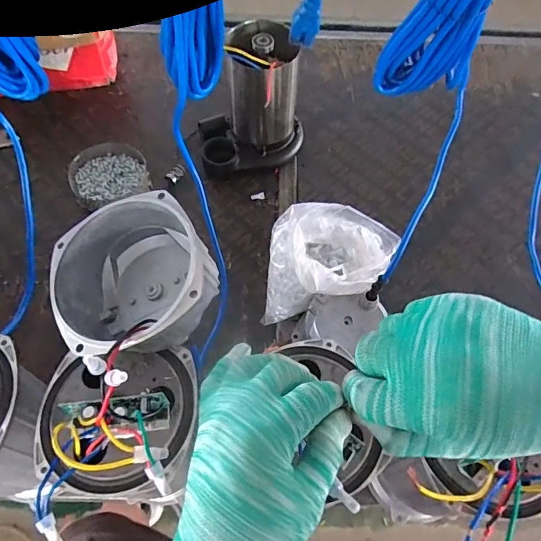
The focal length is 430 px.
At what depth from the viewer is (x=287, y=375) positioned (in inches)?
10.94

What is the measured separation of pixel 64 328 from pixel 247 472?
0.200 m

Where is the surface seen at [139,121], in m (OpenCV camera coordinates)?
(-0.277, -0.315, 0.898)

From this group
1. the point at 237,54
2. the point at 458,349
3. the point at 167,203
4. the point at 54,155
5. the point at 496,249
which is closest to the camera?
the point at 458,349

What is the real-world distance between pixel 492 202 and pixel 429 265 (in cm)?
20.5

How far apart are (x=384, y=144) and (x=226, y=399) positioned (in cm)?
74.6

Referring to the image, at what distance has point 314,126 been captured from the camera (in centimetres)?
89.9

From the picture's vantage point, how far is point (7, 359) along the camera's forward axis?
394 mm

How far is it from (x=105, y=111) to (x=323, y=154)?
0.481 m

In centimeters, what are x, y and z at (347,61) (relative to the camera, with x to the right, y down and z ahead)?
(18.6, -50.5, 103.0)

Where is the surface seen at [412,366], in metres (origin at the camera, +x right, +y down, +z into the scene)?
(0.081, 0.055, 0.243)

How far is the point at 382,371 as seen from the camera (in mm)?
257

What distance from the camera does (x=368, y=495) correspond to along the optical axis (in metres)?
0.548

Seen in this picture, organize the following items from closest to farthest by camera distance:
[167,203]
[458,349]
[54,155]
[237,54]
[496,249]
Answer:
1. [458,349]
2. [167,203]
3. [237,54]
4. [496,249]
5. [54,155]

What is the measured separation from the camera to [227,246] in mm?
739

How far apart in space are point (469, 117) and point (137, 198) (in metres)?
0.829

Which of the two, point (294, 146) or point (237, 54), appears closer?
point (237, 54)

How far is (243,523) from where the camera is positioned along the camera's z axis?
23.3 cm

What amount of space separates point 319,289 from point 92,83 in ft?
2.444

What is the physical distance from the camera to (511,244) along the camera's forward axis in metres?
0.768

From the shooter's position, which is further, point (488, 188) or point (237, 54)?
point (488, 188)

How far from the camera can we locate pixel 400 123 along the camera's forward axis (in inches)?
36.80

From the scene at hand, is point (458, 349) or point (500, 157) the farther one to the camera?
point (500, 157)
